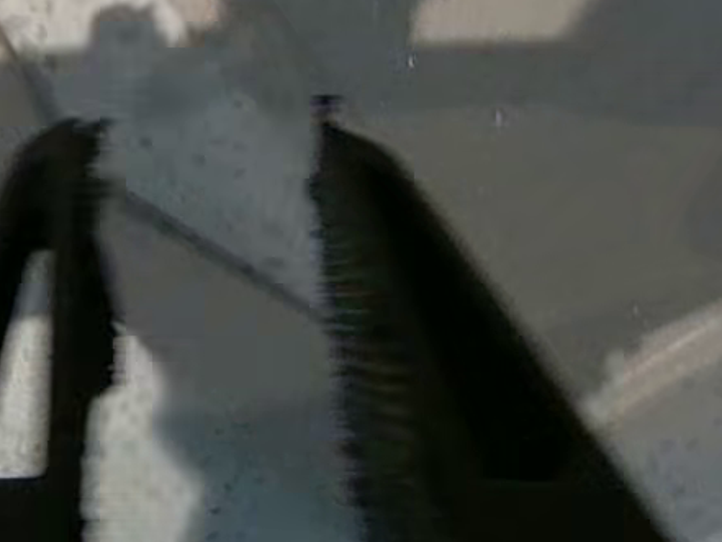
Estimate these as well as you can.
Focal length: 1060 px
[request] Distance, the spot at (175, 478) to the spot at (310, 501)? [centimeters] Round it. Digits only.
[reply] 3
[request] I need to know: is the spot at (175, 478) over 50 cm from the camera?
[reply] No.
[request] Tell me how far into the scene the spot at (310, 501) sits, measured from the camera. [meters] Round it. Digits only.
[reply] 0.25
